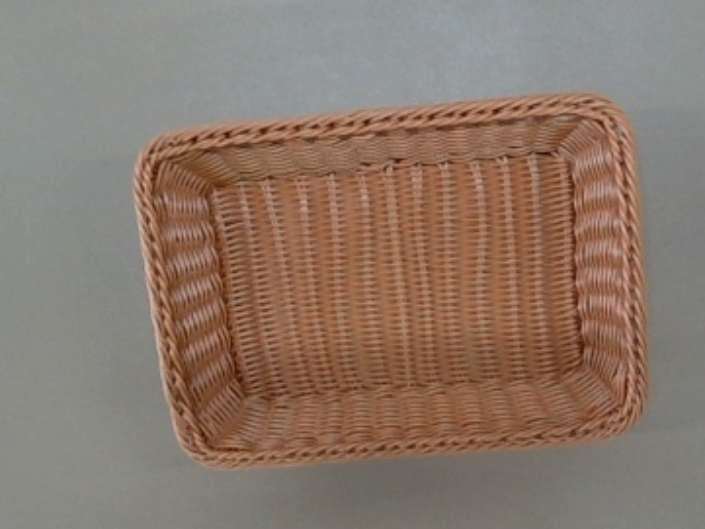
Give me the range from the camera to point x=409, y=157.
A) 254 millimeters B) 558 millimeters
B
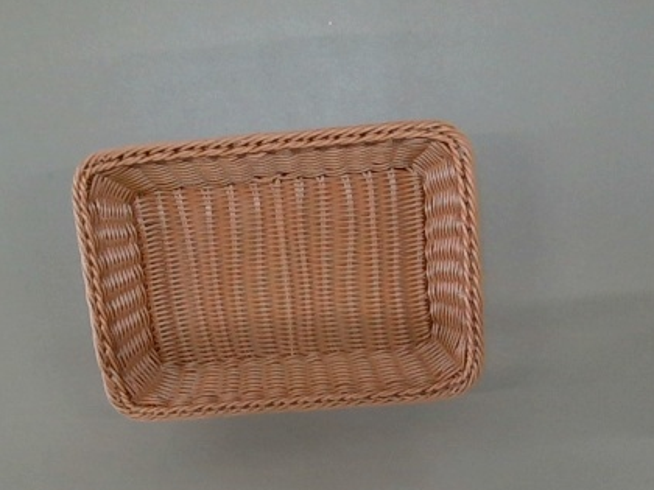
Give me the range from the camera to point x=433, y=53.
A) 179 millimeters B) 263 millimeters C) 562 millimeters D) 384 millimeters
C
